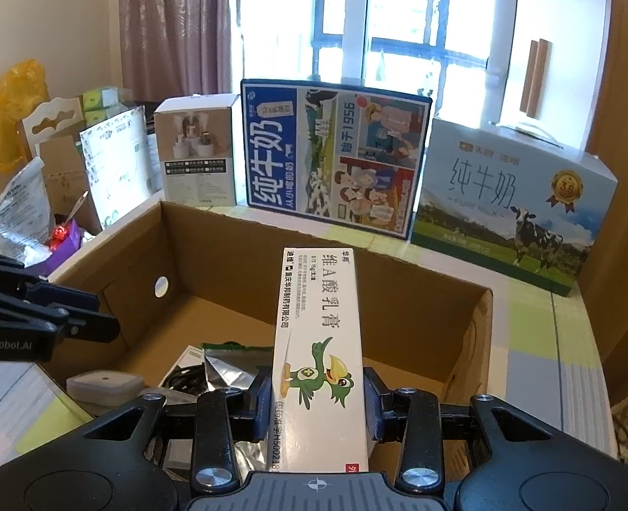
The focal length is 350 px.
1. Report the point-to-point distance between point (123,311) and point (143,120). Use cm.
About 116.9cm
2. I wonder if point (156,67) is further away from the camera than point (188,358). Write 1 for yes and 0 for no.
1
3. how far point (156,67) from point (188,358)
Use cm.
About 173.2cm
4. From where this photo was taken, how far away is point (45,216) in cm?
About 92.5cm
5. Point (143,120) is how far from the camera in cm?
About 120.9cm
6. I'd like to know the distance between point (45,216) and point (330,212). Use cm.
About 99.7cm
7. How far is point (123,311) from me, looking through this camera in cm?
About 32.3cm
